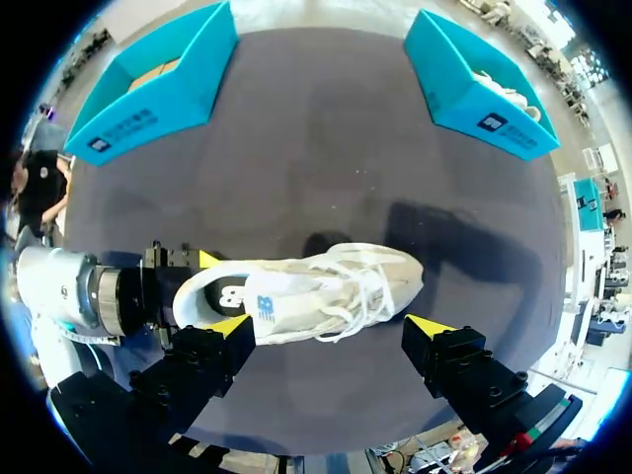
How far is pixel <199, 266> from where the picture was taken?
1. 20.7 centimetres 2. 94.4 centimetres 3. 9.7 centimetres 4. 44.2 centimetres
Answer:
1. 20.7 centimetres
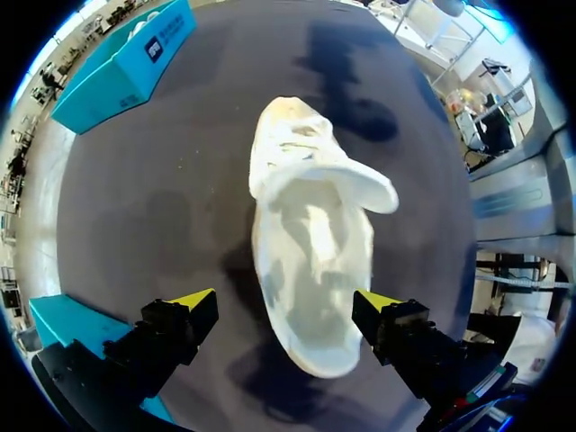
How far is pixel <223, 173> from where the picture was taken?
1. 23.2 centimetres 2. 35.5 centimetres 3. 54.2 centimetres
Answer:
1. 23.2 centimetres
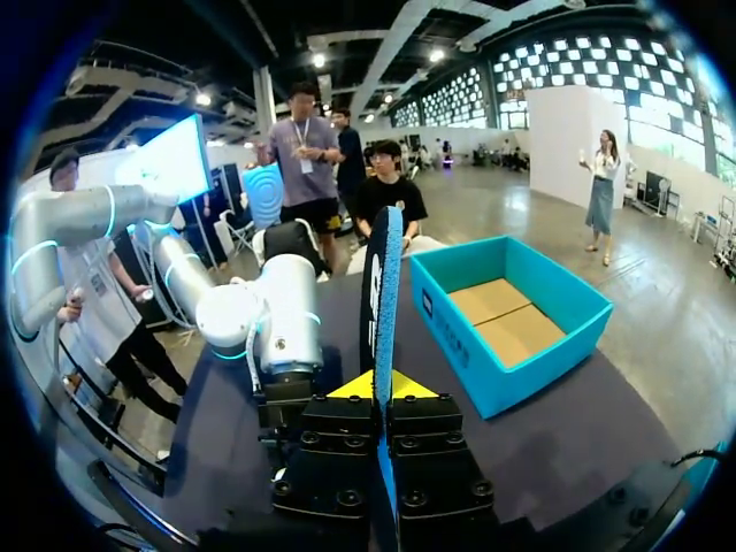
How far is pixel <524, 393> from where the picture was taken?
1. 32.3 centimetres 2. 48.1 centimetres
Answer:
1. 32.3 centimetres
